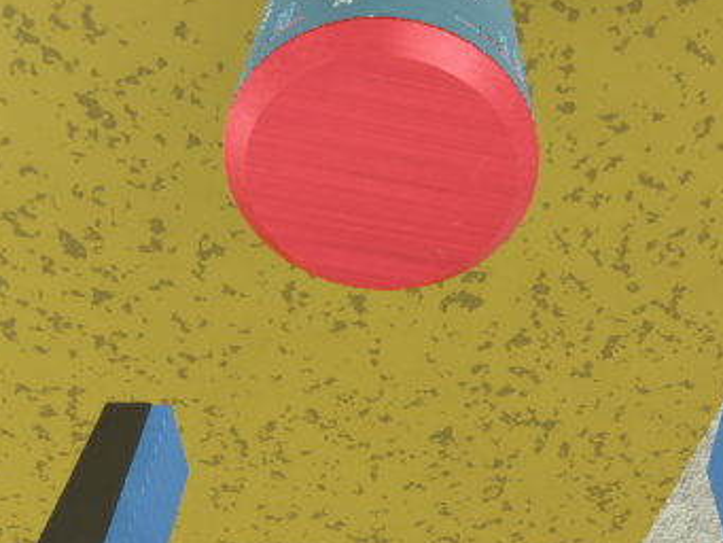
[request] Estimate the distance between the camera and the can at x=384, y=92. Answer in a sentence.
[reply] Judging by eye, the can at x=384, y=92 is 13.7 cm from the camera.
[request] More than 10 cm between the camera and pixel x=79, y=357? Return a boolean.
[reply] True
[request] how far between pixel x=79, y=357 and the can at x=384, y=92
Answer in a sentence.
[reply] The 3D distance between pixel x=79, y=357 and the can at x=384, y=92 comes to 26.0 cm.
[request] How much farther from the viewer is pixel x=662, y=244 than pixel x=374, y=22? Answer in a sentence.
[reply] From the camera, pixel x=662, y=244 is more distant than pixel x=374, y=22 by 18.1 cm.
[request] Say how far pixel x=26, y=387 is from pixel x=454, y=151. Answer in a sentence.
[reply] The distance of pixel x=26, y=387 from pixel x=454, y=151 is about 28.3 cm.
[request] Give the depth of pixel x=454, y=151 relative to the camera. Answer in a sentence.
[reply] From where the picture was taken, pixel x=454, y=151 is about 14.3 cm away.
